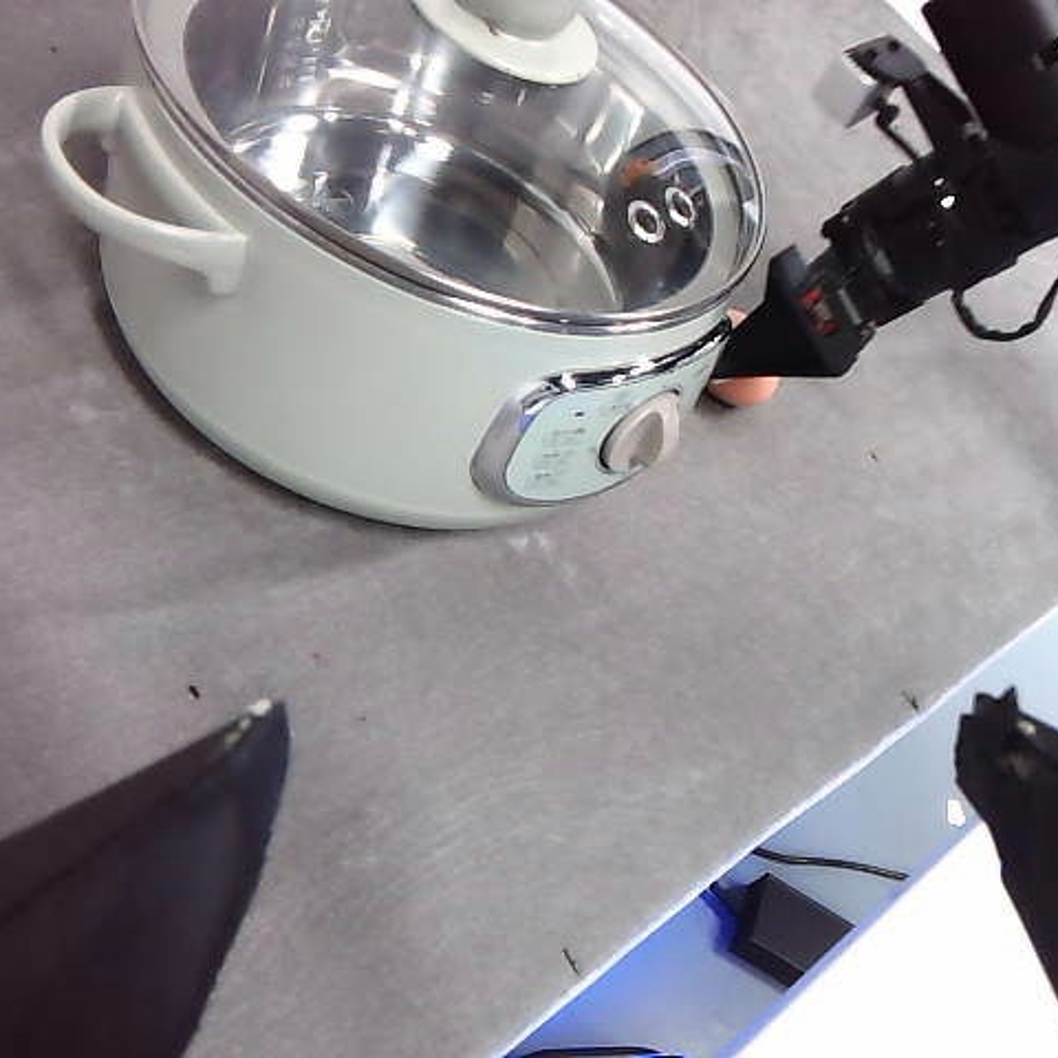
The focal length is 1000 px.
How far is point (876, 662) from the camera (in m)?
0.487
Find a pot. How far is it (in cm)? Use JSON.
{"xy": [382, 289], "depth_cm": 30.6}
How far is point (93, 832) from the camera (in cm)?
9.4
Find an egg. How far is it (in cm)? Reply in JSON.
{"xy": [746, 395], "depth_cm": 54.2}
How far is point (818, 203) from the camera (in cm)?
72.7
